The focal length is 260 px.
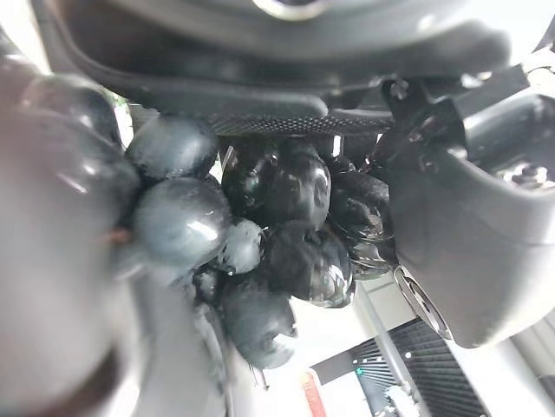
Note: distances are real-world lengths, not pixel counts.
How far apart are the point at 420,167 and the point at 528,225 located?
0.090 ft

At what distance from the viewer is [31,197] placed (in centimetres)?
6.2

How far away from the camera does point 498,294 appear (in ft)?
0.231

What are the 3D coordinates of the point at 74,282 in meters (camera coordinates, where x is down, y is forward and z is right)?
(0.016, 0.065, -0.053)

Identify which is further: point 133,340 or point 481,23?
point 133,340

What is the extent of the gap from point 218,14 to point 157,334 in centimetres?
8.2

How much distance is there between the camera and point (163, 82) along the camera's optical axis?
0.196ft

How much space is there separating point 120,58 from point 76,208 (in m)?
0.040

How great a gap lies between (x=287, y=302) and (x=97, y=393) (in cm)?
5.4

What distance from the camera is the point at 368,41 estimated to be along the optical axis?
52 mm

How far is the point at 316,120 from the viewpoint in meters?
0.076

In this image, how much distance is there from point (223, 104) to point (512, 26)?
0.201 ft

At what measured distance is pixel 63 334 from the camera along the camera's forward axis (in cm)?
6.1

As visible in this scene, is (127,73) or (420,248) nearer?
(127,73)

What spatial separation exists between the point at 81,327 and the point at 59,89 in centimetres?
6.7

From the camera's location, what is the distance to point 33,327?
0.058 m

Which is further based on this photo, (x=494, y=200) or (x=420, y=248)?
(x=420, y=248)

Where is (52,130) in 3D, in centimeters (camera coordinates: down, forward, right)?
(-2.3, 7.1, -6.4)

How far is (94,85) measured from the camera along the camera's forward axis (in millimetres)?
82

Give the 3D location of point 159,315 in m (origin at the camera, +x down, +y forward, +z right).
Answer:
(0.030, 0.080, -0.039)

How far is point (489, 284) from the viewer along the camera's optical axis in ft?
0.232
